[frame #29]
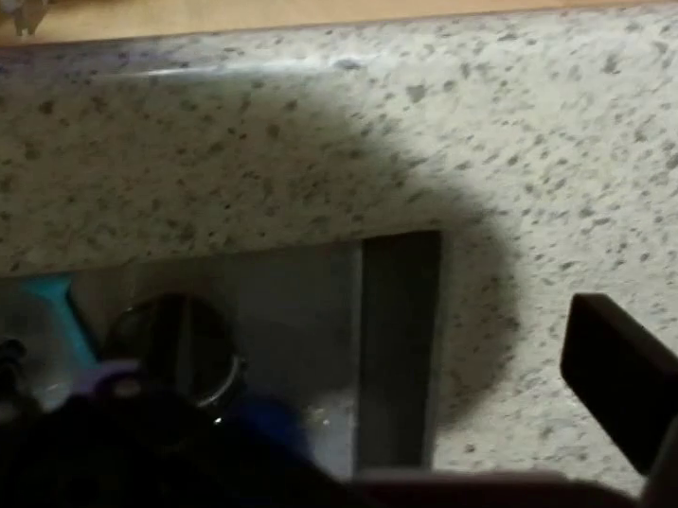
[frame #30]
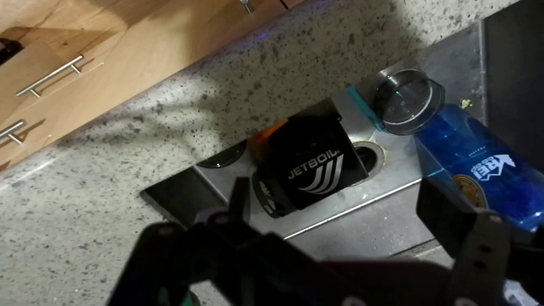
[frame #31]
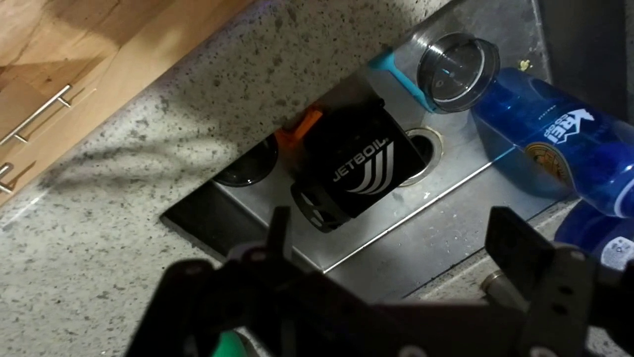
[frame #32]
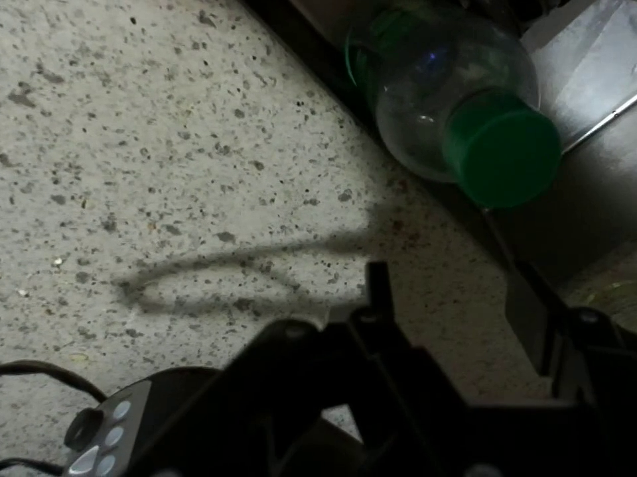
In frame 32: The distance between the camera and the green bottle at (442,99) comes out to 18.9 centimeters.
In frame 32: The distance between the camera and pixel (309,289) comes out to 34.5 centimeters.
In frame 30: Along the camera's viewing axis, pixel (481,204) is 44.3 centimeters out.
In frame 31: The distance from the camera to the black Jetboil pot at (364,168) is 48.1 centimeters.
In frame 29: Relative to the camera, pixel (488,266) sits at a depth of 34.8 centimeters.
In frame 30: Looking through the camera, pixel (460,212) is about 12.6 centimeters away.
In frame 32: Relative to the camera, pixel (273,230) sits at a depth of 31.6 centimeters.
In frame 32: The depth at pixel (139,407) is 33.7 centimeters.
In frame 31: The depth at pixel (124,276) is 39.3 centimeters.
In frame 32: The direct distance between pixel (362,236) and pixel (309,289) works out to 5.7 centimeters.
